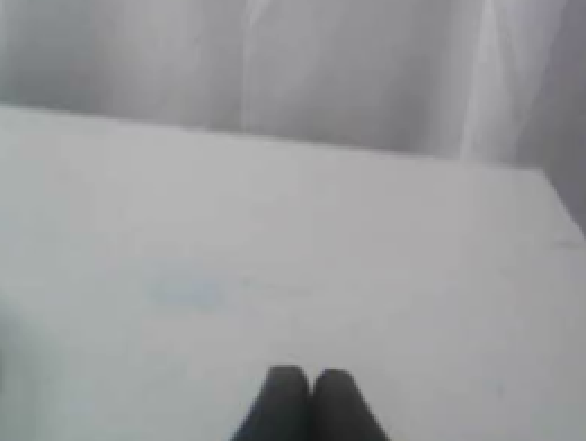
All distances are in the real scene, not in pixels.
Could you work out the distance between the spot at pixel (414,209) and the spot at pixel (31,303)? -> Approx. 319 mm
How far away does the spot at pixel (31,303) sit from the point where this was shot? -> Approx. 480 mm
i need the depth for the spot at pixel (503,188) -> Approx. 690 mm
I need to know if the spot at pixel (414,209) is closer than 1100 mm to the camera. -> Yes
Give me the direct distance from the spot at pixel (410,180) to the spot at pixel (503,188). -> Approx. 86 mm
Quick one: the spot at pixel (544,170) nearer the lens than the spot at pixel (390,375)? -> No
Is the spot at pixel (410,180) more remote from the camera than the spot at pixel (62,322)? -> Yes
